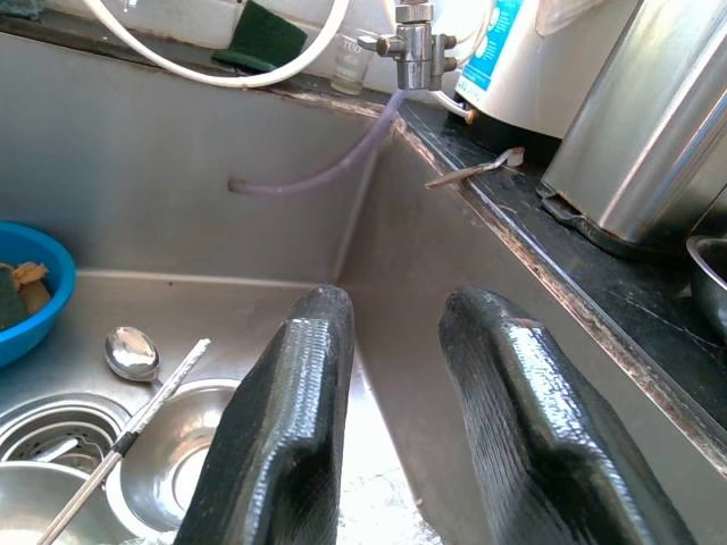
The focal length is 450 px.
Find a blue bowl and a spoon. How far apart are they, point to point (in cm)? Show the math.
Blue bowl: pixel (28, 294), depth ≈ 39.3 cm
Spoon: pixel (131, 353), depth ≈ 39.2 cm
Difference in the image plane ≈ 10.4 cm
Depth difference = 39.3 − 39.2 = 0.1 cm
Distance = √(difference in the image plane² + depth difference²) = √(10.4² + 0.1²) = 10.4 cm
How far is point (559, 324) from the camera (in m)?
0.24
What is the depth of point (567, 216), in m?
0.32
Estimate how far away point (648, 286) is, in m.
0.27
